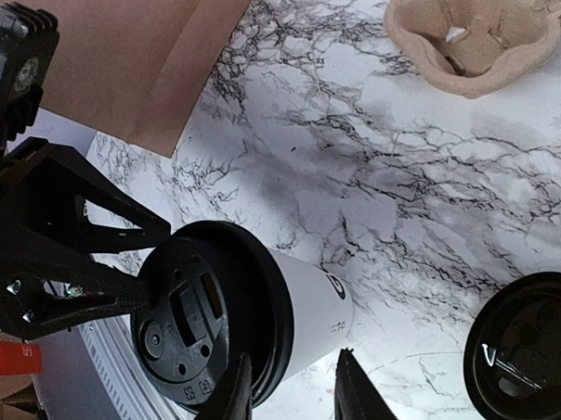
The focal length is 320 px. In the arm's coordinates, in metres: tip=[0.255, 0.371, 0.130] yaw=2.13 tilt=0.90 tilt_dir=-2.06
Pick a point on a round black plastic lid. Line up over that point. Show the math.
Round black plastic lid: pixel (529, 353)
Where the gripper would land: (388, 331)
Offset right in the image ≈ 0.090 m
Offset up in the image ≈ -0.020 m
Image right, in the arm's axes = (cos(yaw), sin(yaw)) = (cos(2.13), sin(2.13)) = (-0.531, 0.848)
Image up, in the arm's axes = (-sin(yaw), cos(yaw)) = (-0.848, -0.531)
Move = offset right * image right + offset up * image up = 0.090 * (-0.531, 0.848) + (-0.020) * (-0.848, -0.531) = (-0.031, 0.087) m
Target = tip + move = (0.255, 0.371) + (-0.031, 0.087) = (0.224, 0.458) m
Length of the move = sqrt((-0.031)^2 + 0.087^2) = 0.092 m
Lined up to begin with (within 0.02 m)? 0.092 >= 0.02, so no
